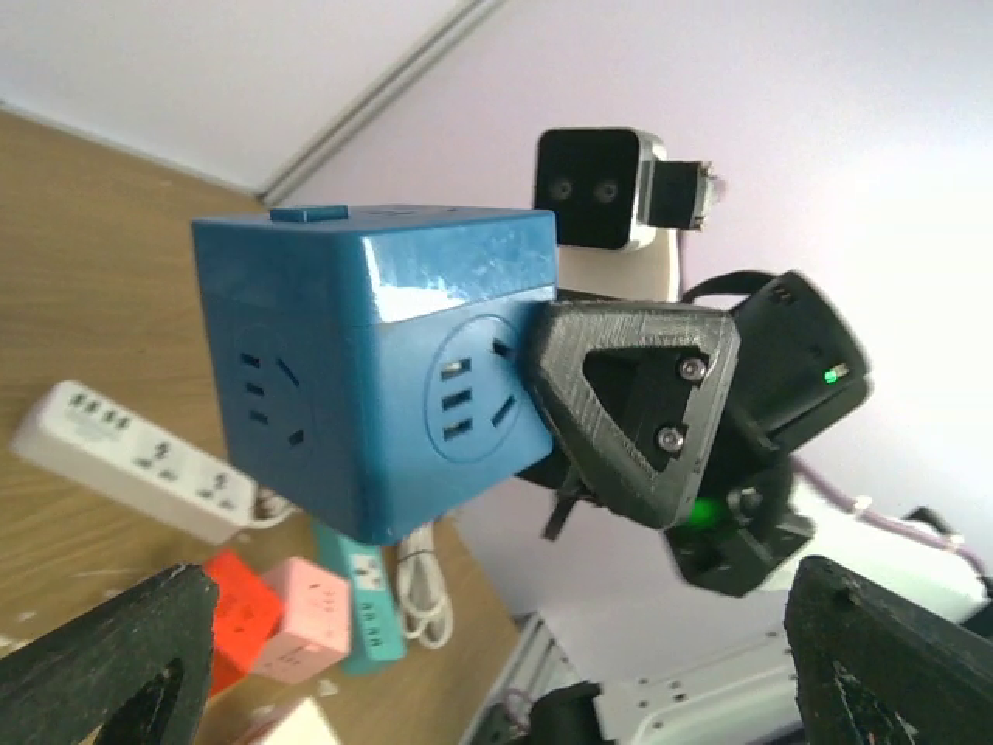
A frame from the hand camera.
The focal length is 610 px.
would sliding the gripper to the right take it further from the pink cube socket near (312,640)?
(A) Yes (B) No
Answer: (A) Yes
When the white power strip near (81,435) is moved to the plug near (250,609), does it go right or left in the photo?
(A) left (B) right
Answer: (B) right
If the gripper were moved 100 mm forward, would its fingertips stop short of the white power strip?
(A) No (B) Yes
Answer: (B) Yes
